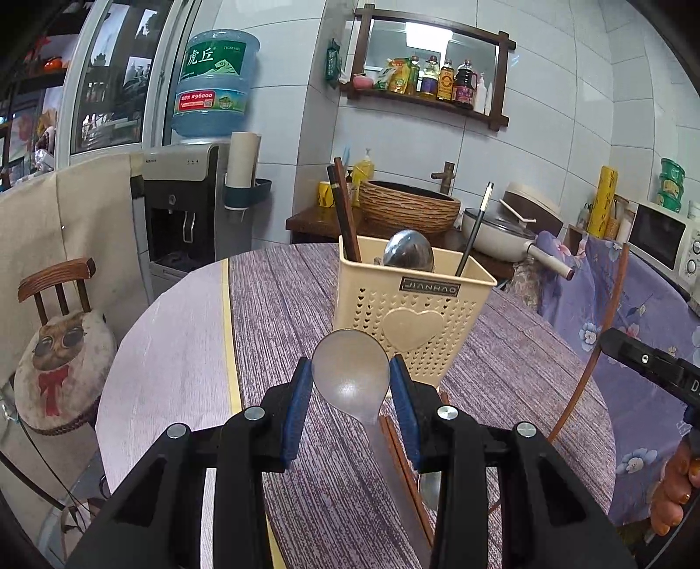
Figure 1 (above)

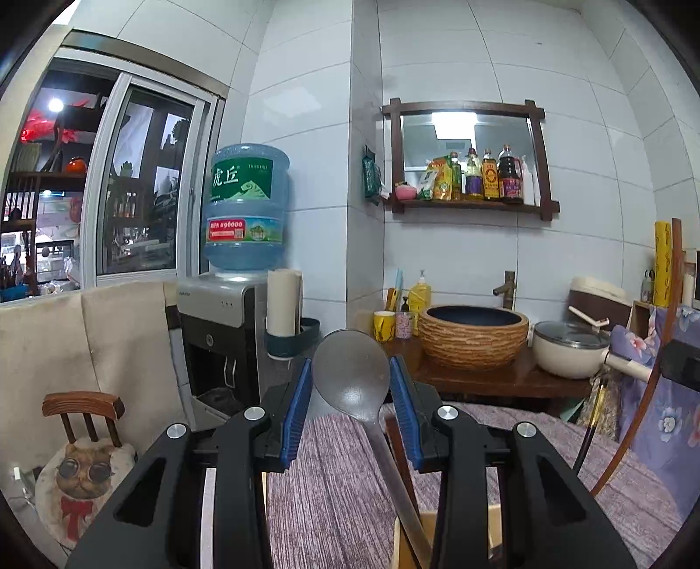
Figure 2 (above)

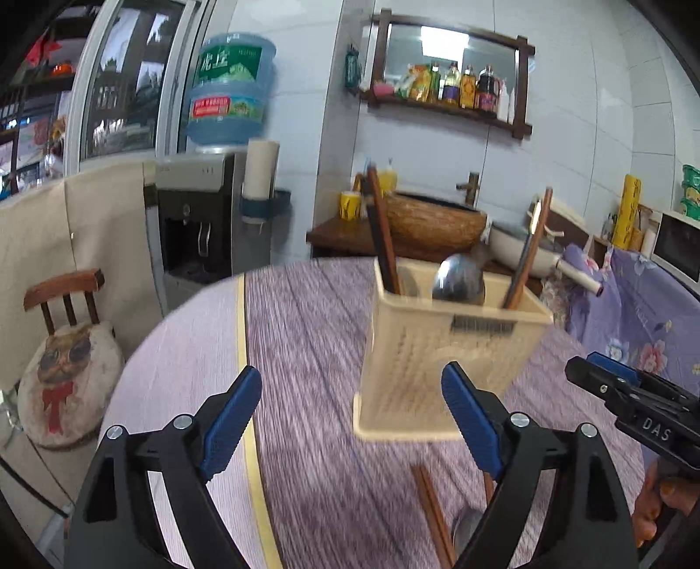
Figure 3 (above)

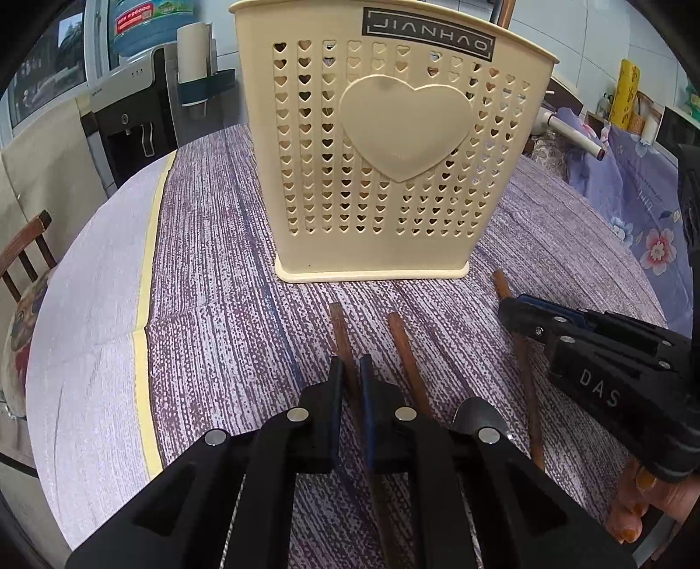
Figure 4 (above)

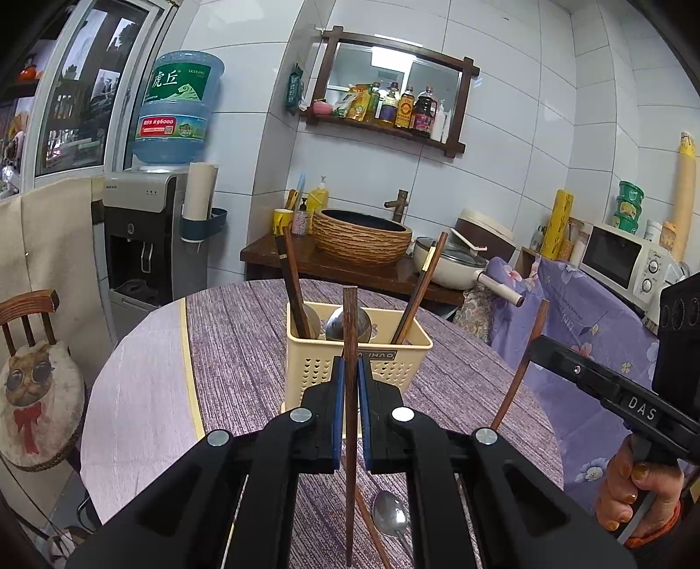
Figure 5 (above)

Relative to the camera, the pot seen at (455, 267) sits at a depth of 84 centimetres.
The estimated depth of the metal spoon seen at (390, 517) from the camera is 20 centimetres.
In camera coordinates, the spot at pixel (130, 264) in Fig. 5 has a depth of 67 centimetres.
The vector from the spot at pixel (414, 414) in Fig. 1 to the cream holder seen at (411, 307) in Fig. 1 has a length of 15 centimetres.
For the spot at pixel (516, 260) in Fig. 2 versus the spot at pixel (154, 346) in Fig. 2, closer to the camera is the spot at pixel (154, 346) in Fig. 2.
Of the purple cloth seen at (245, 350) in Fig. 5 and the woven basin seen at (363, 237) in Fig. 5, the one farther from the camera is the woven basin.
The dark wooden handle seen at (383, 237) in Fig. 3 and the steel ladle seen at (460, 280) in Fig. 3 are 7 centimetres apart.
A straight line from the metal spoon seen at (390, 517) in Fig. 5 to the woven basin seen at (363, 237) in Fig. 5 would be 77 centimetres long.
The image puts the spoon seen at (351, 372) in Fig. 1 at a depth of 12 centimetres.
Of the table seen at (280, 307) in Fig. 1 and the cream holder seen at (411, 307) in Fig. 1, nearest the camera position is the cream holder.
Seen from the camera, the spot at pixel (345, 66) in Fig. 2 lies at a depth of 72 centimetres.
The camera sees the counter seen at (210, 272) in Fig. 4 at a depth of 17 centimetres.
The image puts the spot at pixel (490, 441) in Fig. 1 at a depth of 6 centimetres.
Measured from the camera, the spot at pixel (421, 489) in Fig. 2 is 30 centimetres away.
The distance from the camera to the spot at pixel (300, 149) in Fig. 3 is 79 centimetres.
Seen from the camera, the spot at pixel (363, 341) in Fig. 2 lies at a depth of 12 centimetres.
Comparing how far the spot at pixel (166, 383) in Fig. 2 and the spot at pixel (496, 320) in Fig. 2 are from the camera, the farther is the spot at pixel (496, 320) in Fig. 2.
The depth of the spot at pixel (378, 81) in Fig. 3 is 87 centimetres.
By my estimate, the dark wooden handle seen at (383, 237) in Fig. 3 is 20 centimetres from the camera.
